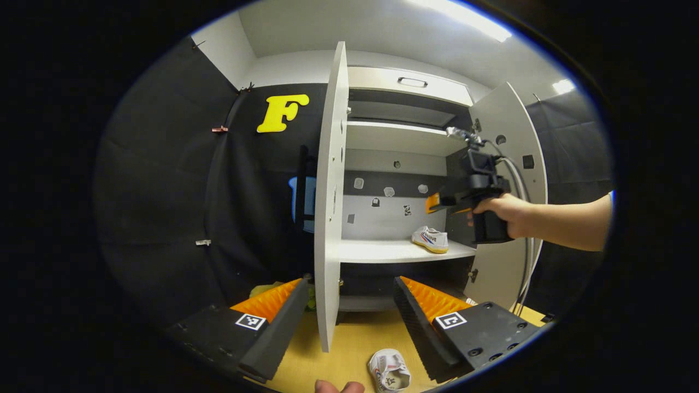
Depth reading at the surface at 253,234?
82.7 centimetres.
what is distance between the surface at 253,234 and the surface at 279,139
60.4 centimetres.
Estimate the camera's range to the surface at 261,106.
83.7 centimetres.
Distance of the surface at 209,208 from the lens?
74.8 centimetres.
